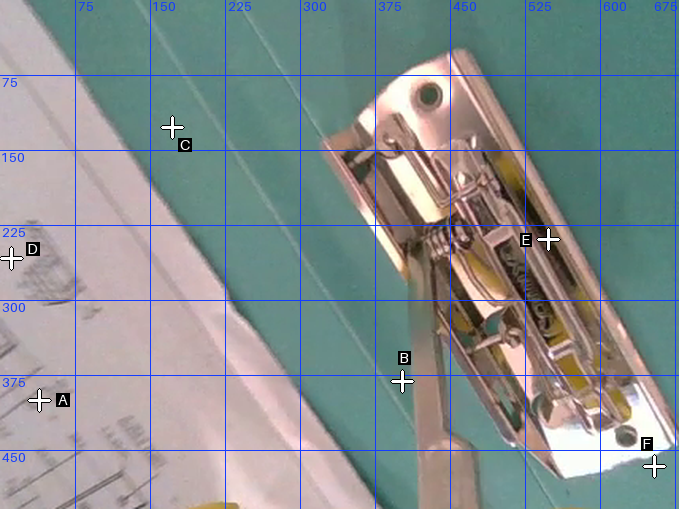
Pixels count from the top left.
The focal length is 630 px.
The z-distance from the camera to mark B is 15.3 cm.
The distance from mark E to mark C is 9.2 cm.
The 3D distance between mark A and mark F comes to 17.4 cm.
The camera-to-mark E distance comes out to 12.9 cm.
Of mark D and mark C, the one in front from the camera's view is mark C.
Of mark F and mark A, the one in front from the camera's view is mark F.
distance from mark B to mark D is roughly 11.4 cm
